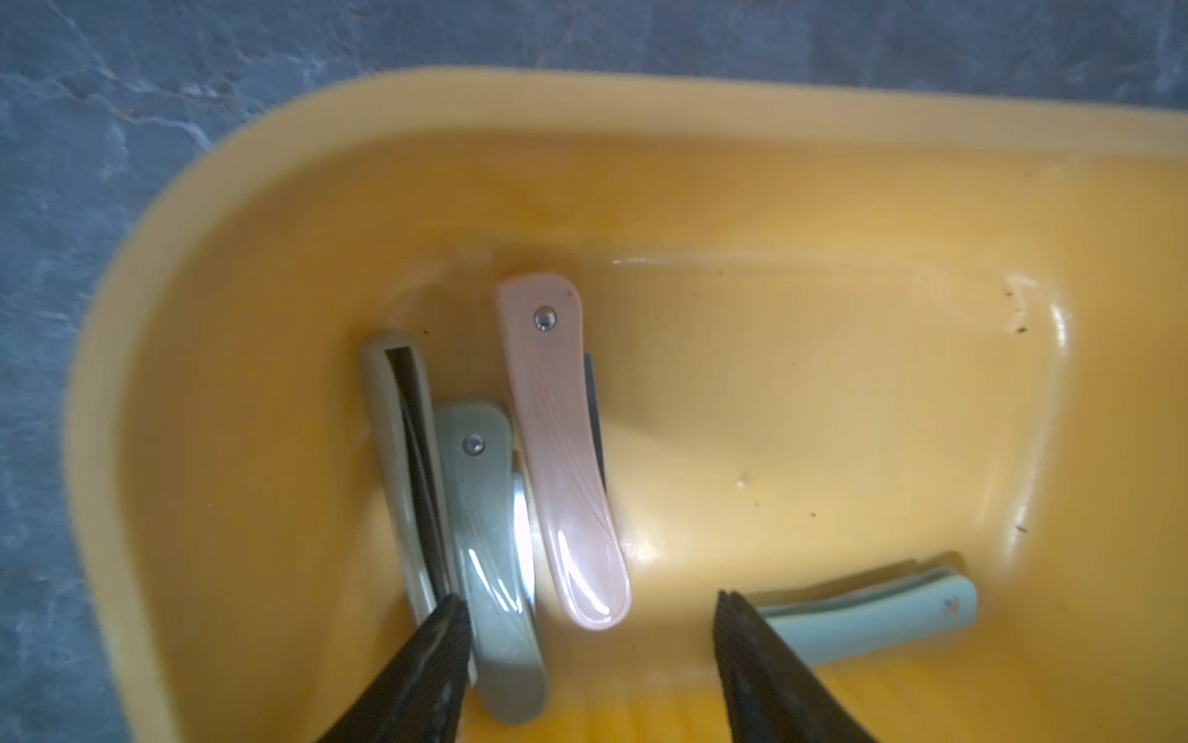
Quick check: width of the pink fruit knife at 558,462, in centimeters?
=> Roughly 1.9 cm.
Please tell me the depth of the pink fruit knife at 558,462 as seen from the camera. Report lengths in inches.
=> That's 4.4 in.
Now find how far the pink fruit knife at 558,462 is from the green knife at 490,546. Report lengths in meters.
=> Somewhere around 0.030 m.
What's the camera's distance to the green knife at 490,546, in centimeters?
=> The camera is 11.7 cm from the green knife at 490,546.
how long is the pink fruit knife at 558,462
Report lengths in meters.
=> It comes to about 0.097 m.
